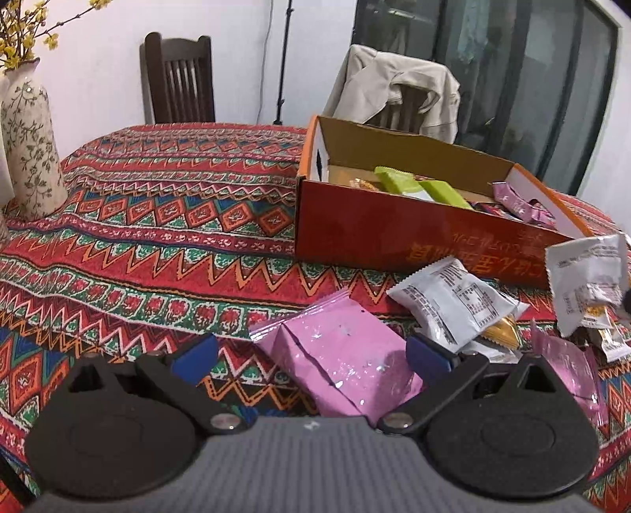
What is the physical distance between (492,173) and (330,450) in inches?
18.57

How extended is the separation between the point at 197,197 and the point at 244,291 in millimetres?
152

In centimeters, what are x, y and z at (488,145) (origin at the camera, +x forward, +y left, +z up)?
(180.1, -131.7, 88.2)

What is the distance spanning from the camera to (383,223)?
8.09 inches

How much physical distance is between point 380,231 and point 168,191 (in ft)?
0.797

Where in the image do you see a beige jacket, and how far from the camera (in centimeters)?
(394, 91), 103.1 centimeters

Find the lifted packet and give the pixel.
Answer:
(585,280)

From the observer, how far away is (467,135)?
6.345ft

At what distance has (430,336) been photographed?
6.37 inches

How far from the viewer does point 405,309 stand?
8.14 inches

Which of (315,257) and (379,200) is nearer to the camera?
(379,200)

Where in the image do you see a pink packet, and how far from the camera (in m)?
(338, 362), 0.143 m

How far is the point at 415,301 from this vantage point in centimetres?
18.5

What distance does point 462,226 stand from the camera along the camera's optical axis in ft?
0.659

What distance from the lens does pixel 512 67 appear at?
1361mm

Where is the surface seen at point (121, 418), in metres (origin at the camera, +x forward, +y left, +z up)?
(0.050, 0.044, -0.036)

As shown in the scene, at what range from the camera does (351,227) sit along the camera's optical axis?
210 mm

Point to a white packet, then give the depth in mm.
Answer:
(453, 299), 171 mm

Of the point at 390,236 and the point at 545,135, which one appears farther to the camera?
the point at 545,135

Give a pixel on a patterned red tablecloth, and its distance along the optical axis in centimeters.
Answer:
(157, 220), 25.9 centimeters

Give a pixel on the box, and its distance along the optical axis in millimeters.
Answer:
(394, 233), 211 millimeters

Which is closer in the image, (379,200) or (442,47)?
(379,200)

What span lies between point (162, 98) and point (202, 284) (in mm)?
660
